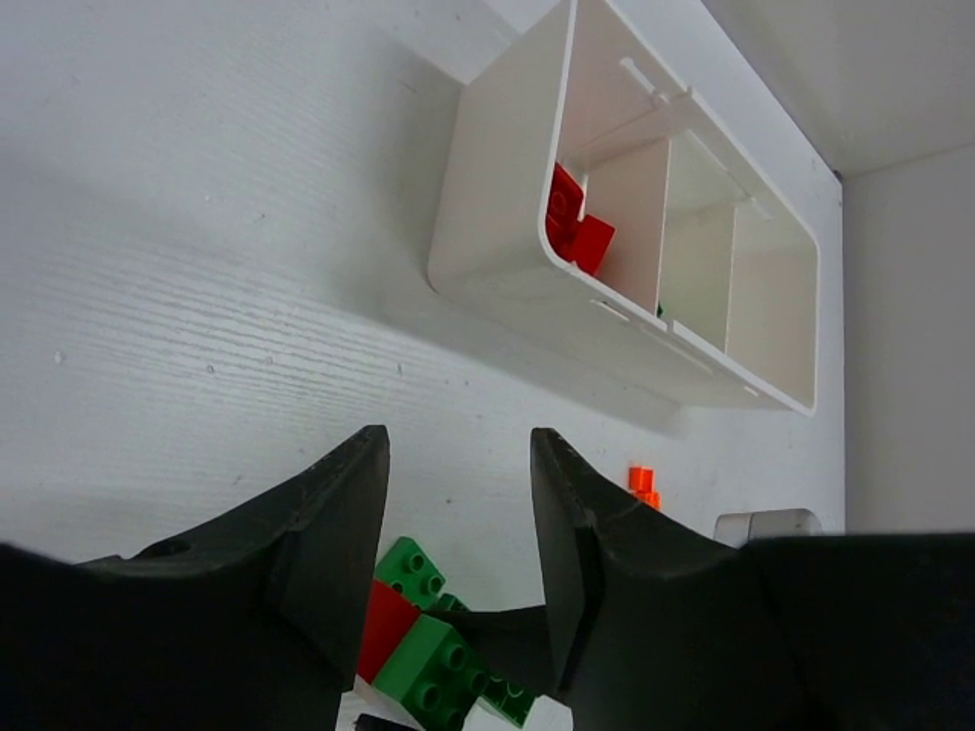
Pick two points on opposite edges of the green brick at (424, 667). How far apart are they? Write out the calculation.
Physical size ≈ 3.5 cm
Edge pixels: (398, 648), (472, 704)
Apparent size = √((472 - 398)² + (704 - 648)²) = 93 px
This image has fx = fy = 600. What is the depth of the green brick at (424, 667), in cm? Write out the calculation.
Distance from the camera = focal length · physical size / apparent size = 600 · 3.5 / 93 = 22.6 cm
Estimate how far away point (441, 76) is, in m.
0.324
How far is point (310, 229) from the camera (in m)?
0.265
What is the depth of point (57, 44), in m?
0.205
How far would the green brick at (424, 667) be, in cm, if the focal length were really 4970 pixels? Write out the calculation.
Distance from the camera = focal length · physical size / apparent size = 4970 · 3.5 / 93 = 187.0 cm
